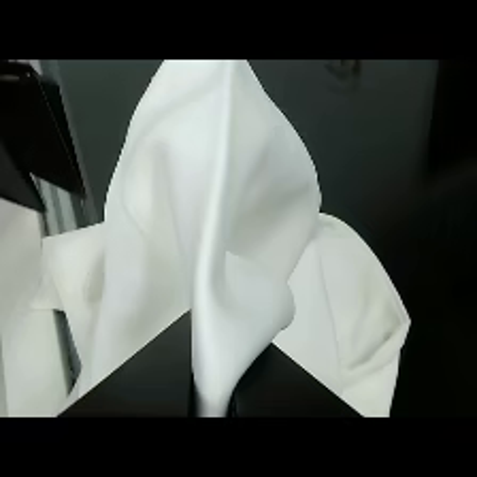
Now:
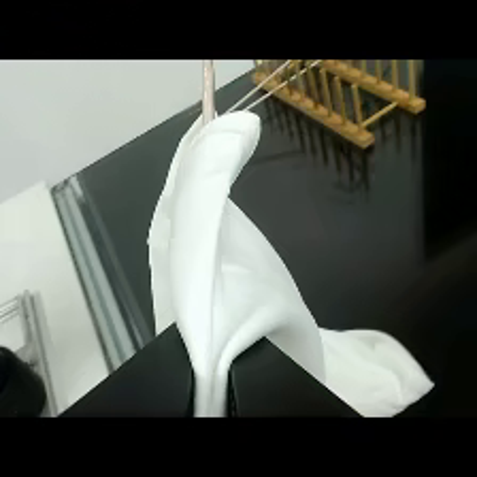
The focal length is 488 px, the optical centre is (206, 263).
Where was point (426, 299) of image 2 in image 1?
[392, 187]
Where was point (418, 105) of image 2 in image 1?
out of view
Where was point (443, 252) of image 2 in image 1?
[425, 137]
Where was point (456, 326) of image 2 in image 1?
[416, 220]
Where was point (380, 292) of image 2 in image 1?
[342, 175]
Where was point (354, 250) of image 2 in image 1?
[326, 125]
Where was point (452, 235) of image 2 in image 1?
[440, 119]
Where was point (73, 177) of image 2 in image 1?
out of view
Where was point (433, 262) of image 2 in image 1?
[410, 148]
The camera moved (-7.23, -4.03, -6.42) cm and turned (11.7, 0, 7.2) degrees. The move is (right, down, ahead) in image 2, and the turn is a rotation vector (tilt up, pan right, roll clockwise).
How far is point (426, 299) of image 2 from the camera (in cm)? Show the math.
Same point in image 1: (392, 187)
Lens distortion: small
With the camera's turn undone = (392, 187) rotated by (-11.7, 0, -7.2) degrees = (385, 265)
Disparity in x = 385 - 426 = -41 px
Pixels from centre = 385 - 206 = 179 px
Depth = (focal length * move right - pixels from centre * move ahead) / disparity = (488 * (-7.23) - 179 * (-6.42)) / (-41) = (-3528.24 - (-1149.18)) / (-41) = -2379.06 / (-41) = 58.0 cm
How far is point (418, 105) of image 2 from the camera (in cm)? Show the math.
Same point in image 1: out of view, so can't triangulate
Estimated depth ~ 77.8 cm
